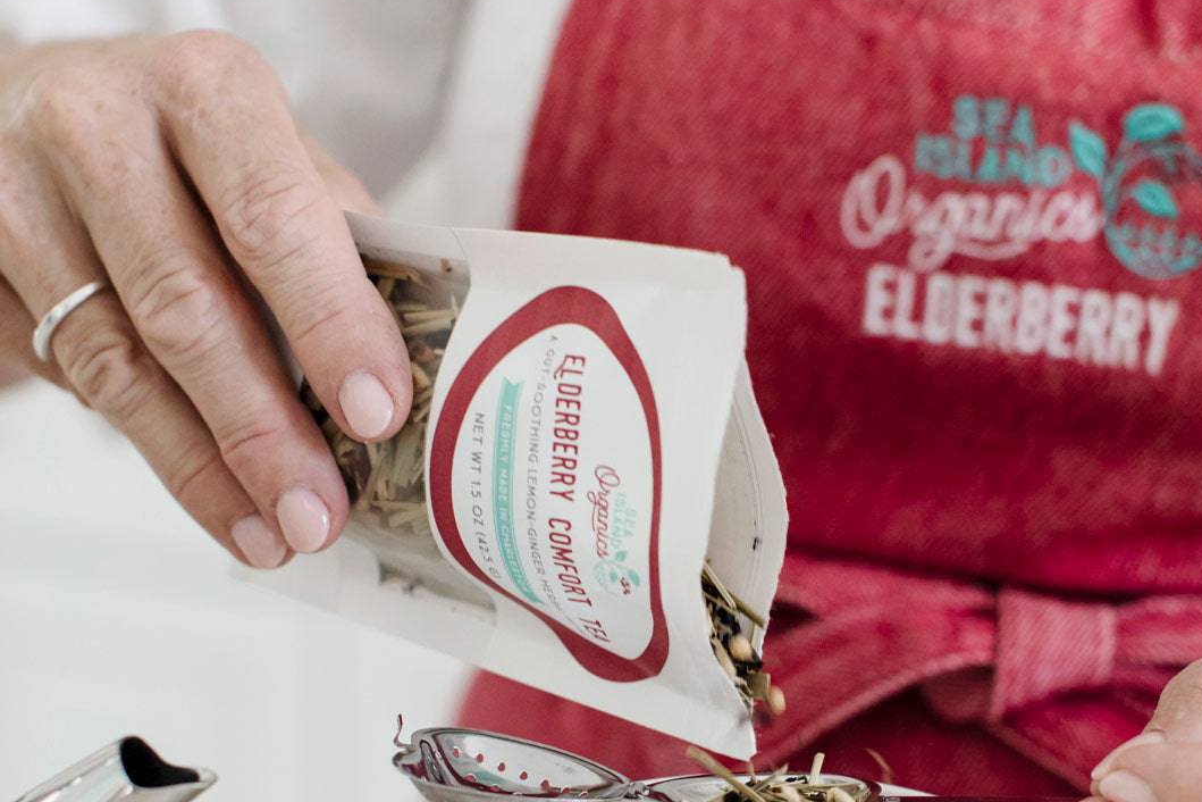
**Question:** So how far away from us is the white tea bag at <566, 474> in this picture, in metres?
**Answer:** Depth: 0.400 m.

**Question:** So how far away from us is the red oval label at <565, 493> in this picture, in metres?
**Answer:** Depth: 0.401 m.

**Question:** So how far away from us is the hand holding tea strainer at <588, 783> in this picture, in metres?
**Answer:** Depth: 0.419 m.

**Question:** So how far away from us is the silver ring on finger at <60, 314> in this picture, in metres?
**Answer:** Depth: 0.458 m.

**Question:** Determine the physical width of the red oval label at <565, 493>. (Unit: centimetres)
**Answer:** Roughly 4.3 cm.

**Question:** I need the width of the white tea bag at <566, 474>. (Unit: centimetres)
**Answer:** Close to 10.1 cm.

